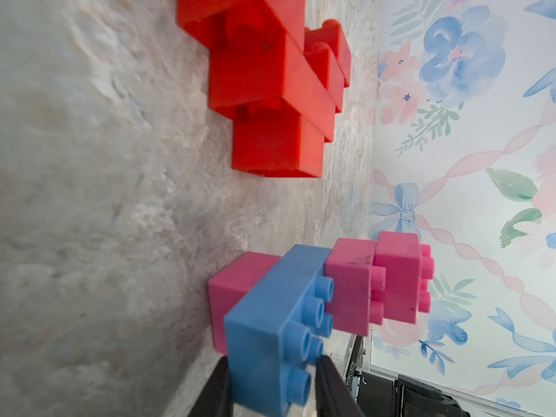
The distance from the camera to the point at (55, 205) is 2.1 inches.
The estimated depth of the point at (476, 54) from the camera is 19.7 inches.
As for the point at (504, 206) and the point at (329, 101), the farther away is the point at (504, 206).
The distance from the point at (329, 101) to the point at (476, 54) is 21.9 inches.
The camera is separated from the point at (218, 208) by 3.9 inches.
